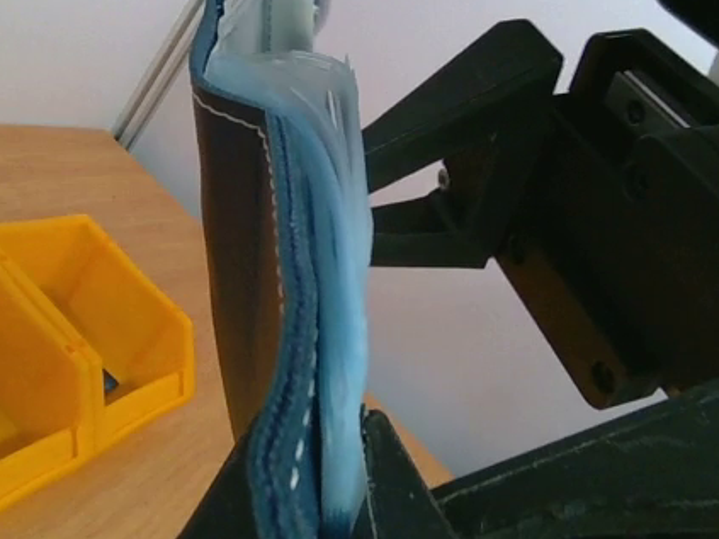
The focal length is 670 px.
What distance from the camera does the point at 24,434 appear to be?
0.450 metres

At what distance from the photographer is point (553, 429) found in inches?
31.14

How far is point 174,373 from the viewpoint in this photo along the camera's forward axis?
0.537 metres

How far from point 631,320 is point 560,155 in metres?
0.041

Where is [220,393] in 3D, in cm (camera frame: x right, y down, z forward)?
(-13.2, 11.6, 63.0)

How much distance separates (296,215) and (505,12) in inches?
28.92

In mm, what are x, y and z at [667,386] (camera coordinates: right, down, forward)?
(67, 25, 152)

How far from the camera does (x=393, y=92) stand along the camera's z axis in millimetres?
795

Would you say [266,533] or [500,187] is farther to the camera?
[500,187]

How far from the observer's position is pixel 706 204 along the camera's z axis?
0.121 metres

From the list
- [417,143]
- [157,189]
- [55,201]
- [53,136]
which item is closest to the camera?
[417,143]

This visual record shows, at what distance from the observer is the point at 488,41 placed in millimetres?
149

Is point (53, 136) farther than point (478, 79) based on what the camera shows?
Yes

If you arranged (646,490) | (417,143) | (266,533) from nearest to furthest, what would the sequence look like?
(266,533) < (646,490) < (417,143)

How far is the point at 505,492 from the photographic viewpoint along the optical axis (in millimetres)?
96

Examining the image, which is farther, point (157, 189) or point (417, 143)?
point (157, 189)

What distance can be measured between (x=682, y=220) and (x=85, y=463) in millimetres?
455

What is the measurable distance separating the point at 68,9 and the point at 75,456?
51.1 cm

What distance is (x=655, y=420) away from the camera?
3.81 inches

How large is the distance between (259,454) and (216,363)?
613 millimetres

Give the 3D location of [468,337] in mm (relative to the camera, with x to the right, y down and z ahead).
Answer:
(127, 78, 804)

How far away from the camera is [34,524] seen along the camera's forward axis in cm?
41.6

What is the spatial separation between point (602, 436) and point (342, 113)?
0.059m
